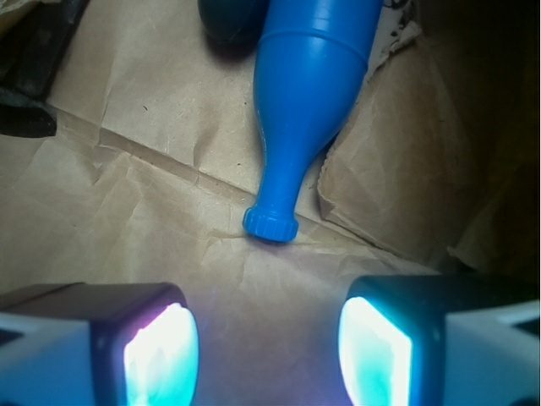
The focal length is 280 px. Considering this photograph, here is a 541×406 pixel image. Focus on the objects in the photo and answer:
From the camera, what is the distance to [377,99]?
0.372 feet

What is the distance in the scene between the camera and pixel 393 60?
0.11 metres
